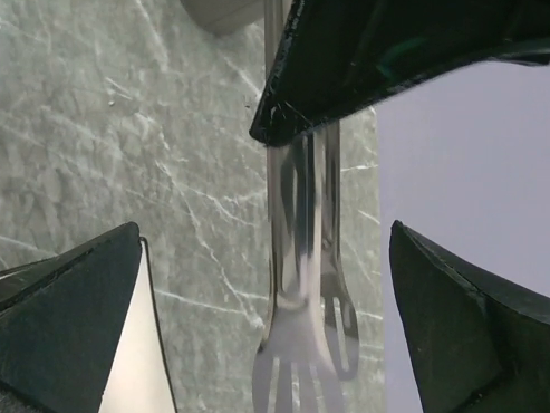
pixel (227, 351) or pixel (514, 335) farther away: Pixel (227, 351).
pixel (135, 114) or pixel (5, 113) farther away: Pixel (135, 114).
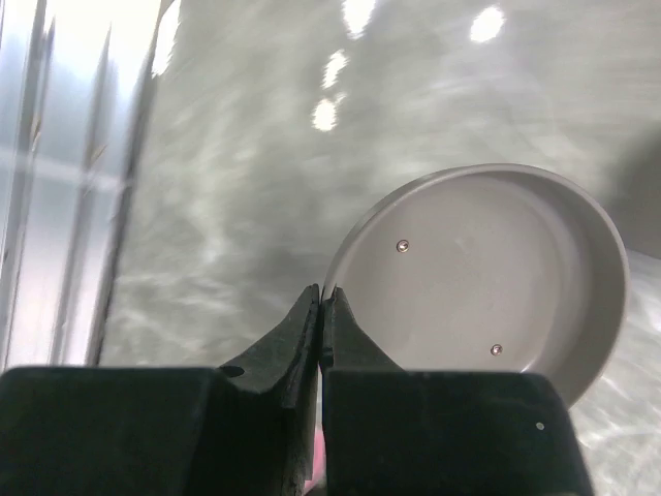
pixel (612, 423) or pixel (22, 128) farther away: Pixel (612, 423).
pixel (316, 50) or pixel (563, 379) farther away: Pixel (316, 50).
